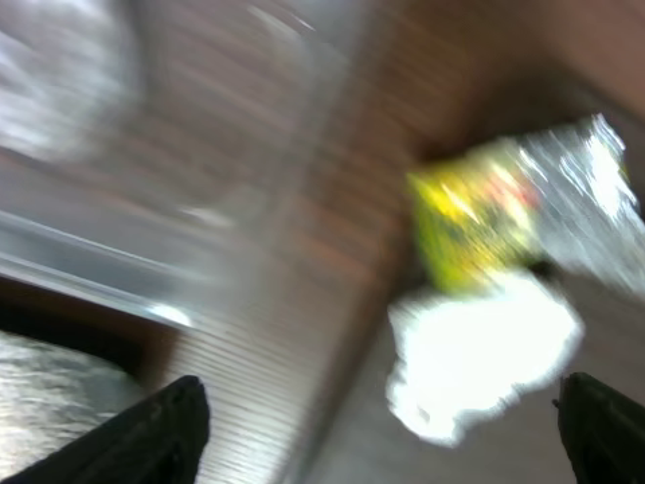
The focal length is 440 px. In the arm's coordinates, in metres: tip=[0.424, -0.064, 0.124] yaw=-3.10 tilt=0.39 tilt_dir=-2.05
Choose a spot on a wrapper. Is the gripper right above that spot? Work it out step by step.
Wrapper: pixel (524, 214)
Spot straight below the gripper: (325, 278)
Gap right in the picture: about 0.092 m
Gap up in the picture: about 0.035 m
Picture right, in the arm's axes = (cos(yaw), sin(yaw)) = (cos(-3.10), sin(-3.10)) = (-0.999, -0.042)
Picture up, in the arm's axes = (-sin(yaw), cos(yaw)) = (0.042, -0.999)
Move = gap right * picture right + gap up * picture up = 0.092 * (-0.999, -0.042) + 0.035 * (0.042, -0.999) = (-0.090, -0.039) m
Target = tip + move = (0.424, -0.064) + (-0.090, -0.039) = (0.334, -0.103) m
Length of the move = sqrt((-0.090)^2 + (-0.039)^2) = 0.098 m
Lined up (within 0.02 m)? 0.098 >= 0.02, so no
